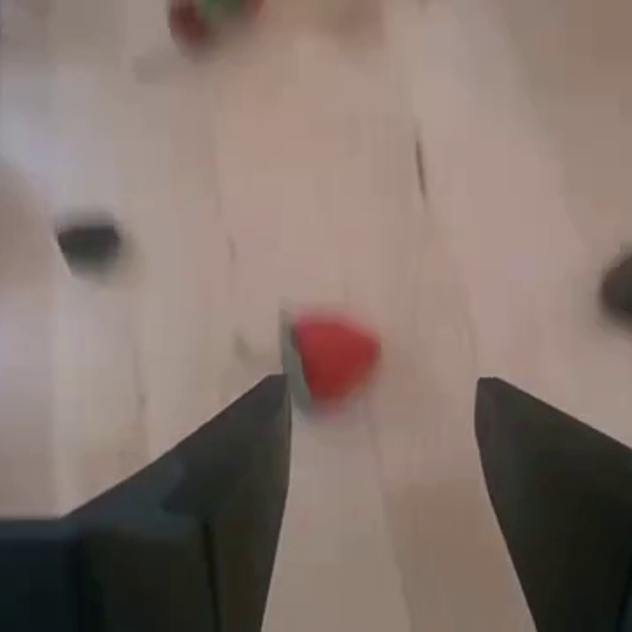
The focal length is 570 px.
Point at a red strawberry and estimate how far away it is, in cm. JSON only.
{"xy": [334, 357], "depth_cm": 20.2}
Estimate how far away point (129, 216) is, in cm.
27.7
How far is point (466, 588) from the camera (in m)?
0.182
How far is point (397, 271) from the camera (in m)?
0.226
